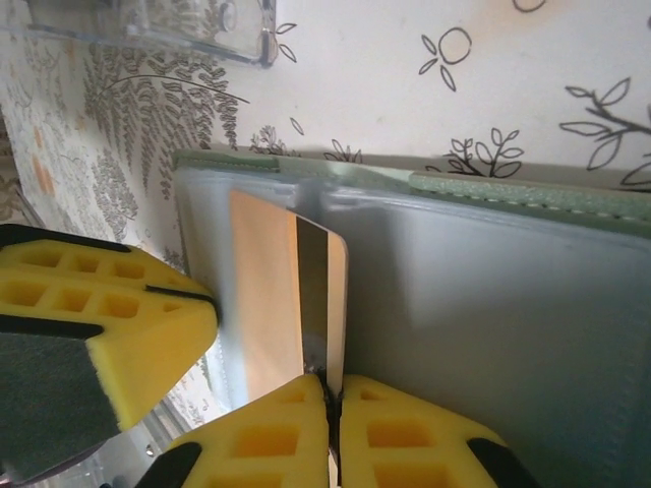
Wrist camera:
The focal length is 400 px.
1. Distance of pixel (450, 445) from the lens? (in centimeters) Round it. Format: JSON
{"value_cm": 6}
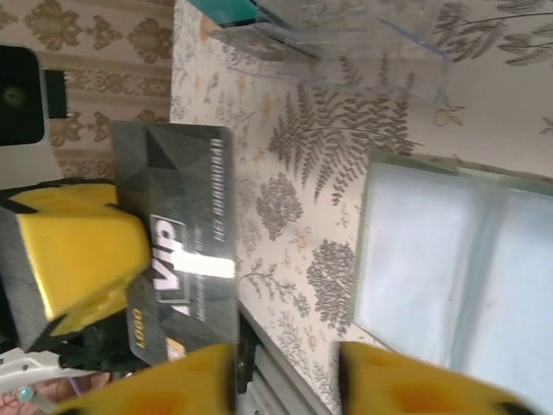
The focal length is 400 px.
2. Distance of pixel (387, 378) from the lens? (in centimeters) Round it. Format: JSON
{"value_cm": 7}
